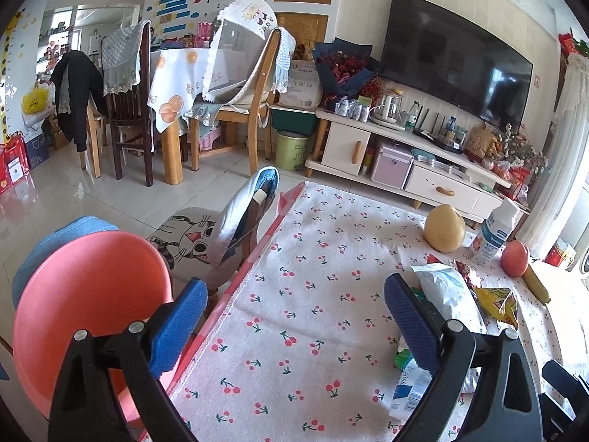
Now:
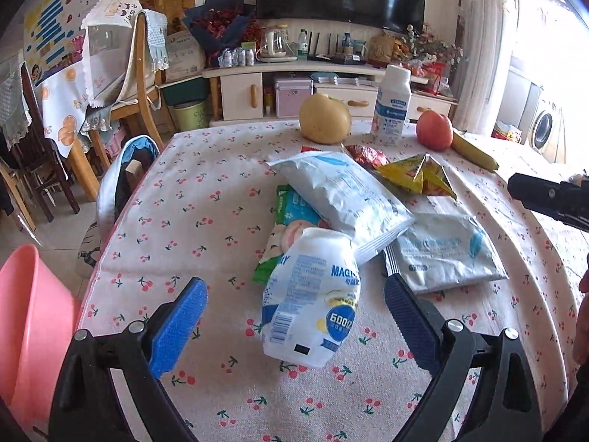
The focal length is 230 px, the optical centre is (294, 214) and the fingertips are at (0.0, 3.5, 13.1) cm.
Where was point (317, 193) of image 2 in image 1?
[445, 309]
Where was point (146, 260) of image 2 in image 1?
[291, 316]
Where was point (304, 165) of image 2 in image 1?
[439, 281]
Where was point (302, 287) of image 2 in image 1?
[428, 377]
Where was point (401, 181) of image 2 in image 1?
[488, 306]
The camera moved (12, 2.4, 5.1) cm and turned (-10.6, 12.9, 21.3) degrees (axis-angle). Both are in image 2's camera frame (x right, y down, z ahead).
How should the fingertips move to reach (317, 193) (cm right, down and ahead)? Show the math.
Match in image 1: (445, 309)
Lens distortion: too large to triangulate
Depth ≈ 19.6 cm
Right of the camera = (x - centre x) × depth / focal length = (317 - 294) × 19.6 / 230 = 2.0 cm
Down from the camera = (y - centre y) × depth / focal length = (193 - 214) × 19.6 / 230 = -1.8 cm
From the fingertips = (right, down, depth) - fingertips = (2.0, -1.8, 19.6) - (0.0, 3.5, 13.1) = (2.0, -5.3, 6.5) cm
Between the fingers? no
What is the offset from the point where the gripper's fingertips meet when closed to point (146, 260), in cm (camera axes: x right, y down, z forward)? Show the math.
Match in image 1: (291, 316)
Lens distortion: too large to triangulate
Depth ≈ 18.4 cm
Right of the camera ≈ -14.3 cm
Down from the camera ≈ 4.4 cm
From the fingertips = (right, down, depth) - fingertips = (-14.3, 4.4, 18.4) - (0.0, 3.5, 13.1) = (-14.3, 0.9, 5.3) cm
Between the fingers? no
